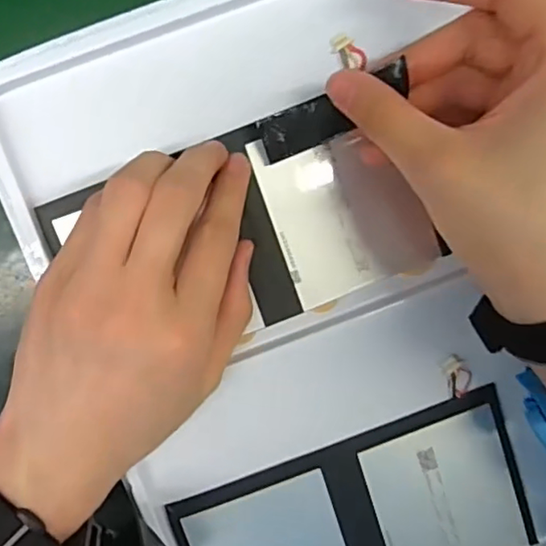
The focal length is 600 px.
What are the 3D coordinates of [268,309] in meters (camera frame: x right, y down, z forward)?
(-0.003, 0.017, 0.286)

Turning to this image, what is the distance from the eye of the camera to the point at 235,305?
257 millimetres

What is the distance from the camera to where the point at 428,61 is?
26.3 cm

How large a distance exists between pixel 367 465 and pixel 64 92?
9.11 inches

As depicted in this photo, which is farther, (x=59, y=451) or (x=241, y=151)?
(x=241, y=151)

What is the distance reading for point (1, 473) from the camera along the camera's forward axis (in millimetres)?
230

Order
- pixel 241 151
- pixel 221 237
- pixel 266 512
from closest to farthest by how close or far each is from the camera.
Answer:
pixel 221 237 < pixel 241 151 < pixel 266 512

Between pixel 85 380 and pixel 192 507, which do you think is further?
pixel 192 507

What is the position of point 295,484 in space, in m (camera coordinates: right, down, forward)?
(0.011, 0.108, 0.304)

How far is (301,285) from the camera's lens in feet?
0.940

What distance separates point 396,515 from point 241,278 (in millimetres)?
152

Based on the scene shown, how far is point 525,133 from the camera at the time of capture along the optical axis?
227 mm

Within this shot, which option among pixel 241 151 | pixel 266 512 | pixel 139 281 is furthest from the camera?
pixel 266 512

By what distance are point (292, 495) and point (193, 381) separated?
10.5 cm

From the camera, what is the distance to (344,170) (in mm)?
284

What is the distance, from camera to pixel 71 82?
266 millimetres

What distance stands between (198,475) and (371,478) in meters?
0.087

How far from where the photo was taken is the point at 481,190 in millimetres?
229

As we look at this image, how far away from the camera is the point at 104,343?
0.215 metres

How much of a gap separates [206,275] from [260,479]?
0.412 feet

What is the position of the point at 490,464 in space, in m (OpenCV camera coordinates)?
(0.110, 0.098, 0.316)

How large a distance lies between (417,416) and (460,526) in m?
0.063

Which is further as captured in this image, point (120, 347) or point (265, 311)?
point (265, 311)
